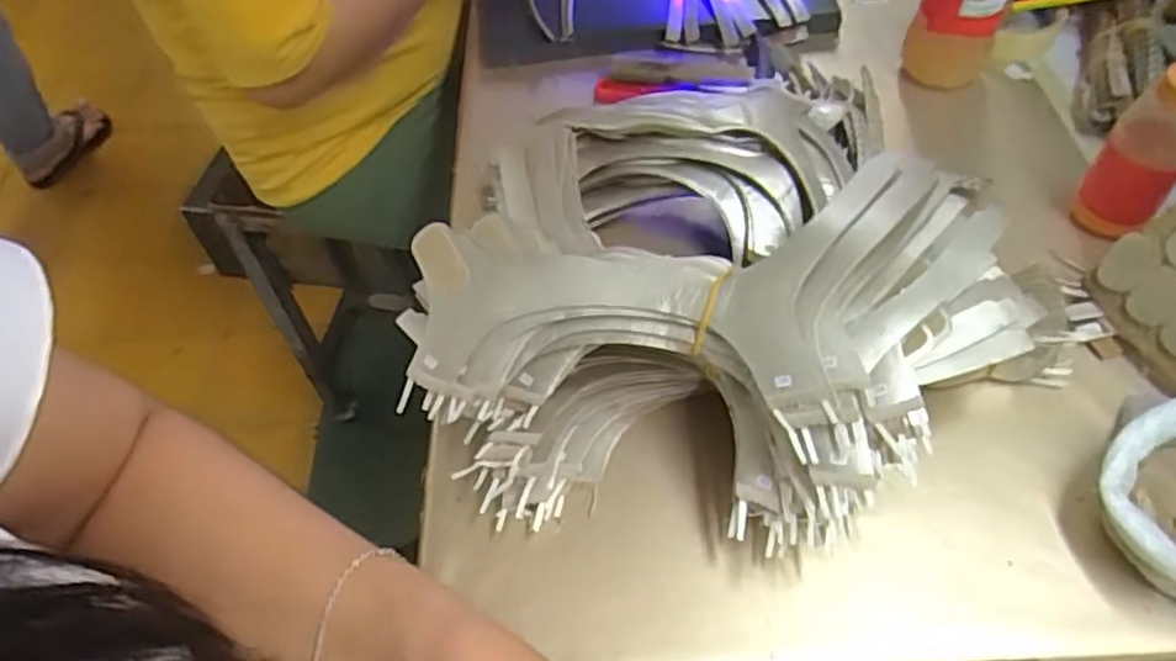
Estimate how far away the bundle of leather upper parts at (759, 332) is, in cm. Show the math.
Edge pixels: (423, 404), (1041, 319)
True span: about 34.0 cm
Span in the image = sqrt((1041 - 423)^2 + (404 - 319)^2) = 624 px
Focal length: about 790 px
Distance from the camera = focal length * true span / span in the image = 790 * 34.0 / 624 = 43.0 cm
